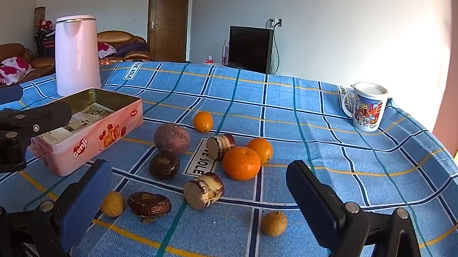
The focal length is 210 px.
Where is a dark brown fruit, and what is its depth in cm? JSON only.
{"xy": [164, 164], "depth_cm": 23.9}
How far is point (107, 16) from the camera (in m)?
3.84
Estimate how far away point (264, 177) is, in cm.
25.1
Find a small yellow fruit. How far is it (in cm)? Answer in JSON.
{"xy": [112, 203], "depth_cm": 17.3}
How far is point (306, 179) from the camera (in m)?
0.09
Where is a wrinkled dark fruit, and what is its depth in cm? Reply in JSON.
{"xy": [149, 203], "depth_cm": 17.1}
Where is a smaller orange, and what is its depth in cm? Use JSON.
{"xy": [260, 149], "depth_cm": 27.1}
